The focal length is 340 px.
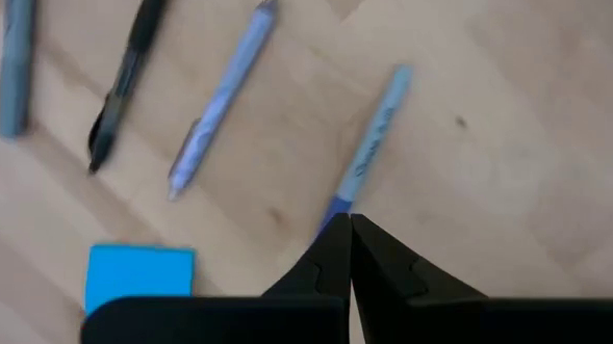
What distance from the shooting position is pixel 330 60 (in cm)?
19.7

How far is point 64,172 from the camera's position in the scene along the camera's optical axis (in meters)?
0.233

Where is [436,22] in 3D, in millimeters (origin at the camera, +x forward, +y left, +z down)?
(186, -74, -85)

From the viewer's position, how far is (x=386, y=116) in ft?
0.647

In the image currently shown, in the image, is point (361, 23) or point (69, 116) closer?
point (361, 23)

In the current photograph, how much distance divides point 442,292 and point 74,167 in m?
0.253

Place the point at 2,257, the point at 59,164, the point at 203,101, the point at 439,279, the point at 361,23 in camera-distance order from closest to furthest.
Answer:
1. the point at 439,279
2. the point at 361,23
3. the point at 203,101
4. the point at 59,164
5. the point at 2,257

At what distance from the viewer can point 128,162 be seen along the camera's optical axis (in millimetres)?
226

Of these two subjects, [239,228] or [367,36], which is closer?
[367,36]

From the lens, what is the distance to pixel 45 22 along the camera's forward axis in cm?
20.8

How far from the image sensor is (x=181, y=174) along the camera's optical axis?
0.715 feet

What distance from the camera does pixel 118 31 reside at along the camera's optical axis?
205 millimetres

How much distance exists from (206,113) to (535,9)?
0.645 feet

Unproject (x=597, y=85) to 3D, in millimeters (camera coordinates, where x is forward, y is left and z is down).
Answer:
(185, -167, -49)

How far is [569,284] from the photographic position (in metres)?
0.216

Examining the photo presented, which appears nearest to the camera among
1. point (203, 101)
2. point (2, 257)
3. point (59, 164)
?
point (203, 101)

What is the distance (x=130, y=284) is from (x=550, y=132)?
0.961 feet

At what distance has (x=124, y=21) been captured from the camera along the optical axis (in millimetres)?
204

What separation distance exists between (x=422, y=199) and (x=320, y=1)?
134 millimetres

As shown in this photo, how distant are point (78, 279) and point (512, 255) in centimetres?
30.8

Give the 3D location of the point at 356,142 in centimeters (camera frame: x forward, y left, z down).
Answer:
(20.8, -3.1, -1.8)

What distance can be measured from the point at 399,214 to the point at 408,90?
7.8 centimetres

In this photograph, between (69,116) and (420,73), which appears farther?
(69,116)
